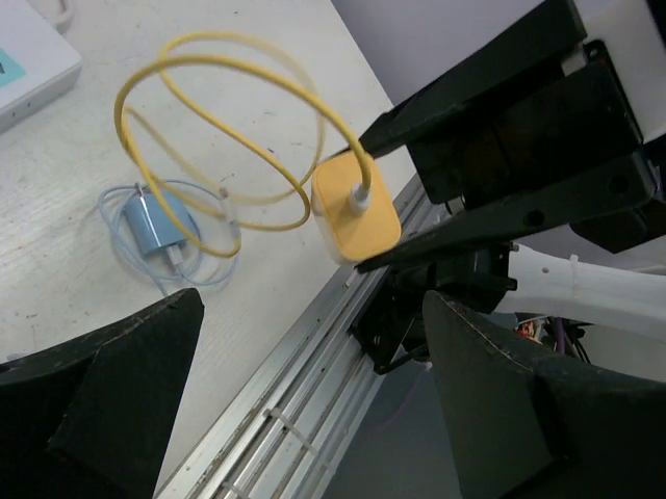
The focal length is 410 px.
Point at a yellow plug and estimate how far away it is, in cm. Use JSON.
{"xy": [357, 233], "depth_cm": 16.8}
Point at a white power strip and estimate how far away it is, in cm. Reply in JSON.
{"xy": [40, 64], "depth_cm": 28.4}
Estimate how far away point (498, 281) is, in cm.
40.6
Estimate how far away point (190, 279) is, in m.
0.354
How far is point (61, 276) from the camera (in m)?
0.291
